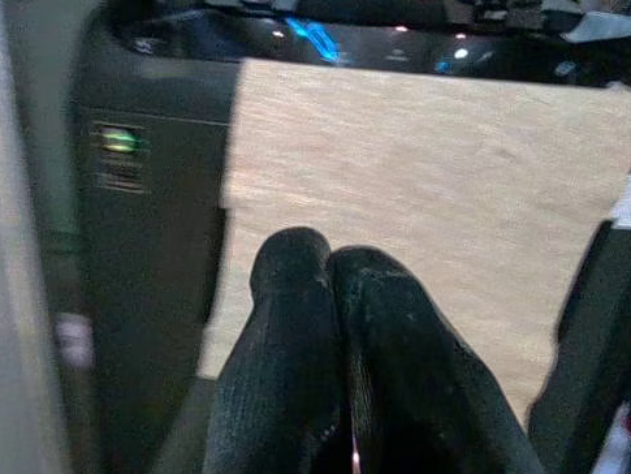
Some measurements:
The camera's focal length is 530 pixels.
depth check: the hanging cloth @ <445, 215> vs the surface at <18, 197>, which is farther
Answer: I'd go with the surface at <18, 197>.
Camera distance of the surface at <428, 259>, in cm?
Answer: Roughly 42.7 cm from the viewpoint.
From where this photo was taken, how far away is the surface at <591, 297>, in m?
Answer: That's 0.458 m.
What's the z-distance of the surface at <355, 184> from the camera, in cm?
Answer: Its depth is about 40.4 cm.
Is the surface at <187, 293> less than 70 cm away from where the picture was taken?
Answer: yes
